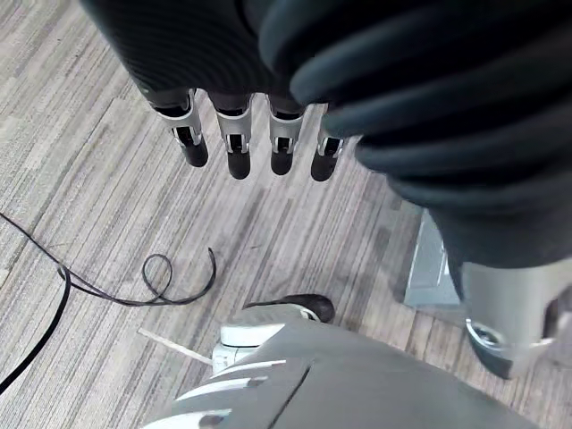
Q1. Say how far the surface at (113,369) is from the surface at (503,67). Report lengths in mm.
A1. Approximately 687 mm.

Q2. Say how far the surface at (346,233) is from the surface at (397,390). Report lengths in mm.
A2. Approximately 491 mm.

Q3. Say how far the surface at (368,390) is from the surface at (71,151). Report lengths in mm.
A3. Approximately 790 mm.

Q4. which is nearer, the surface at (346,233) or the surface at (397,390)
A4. The surface at (397,390).

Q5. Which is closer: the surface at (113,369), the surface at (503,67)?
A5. The surface at (503,67).

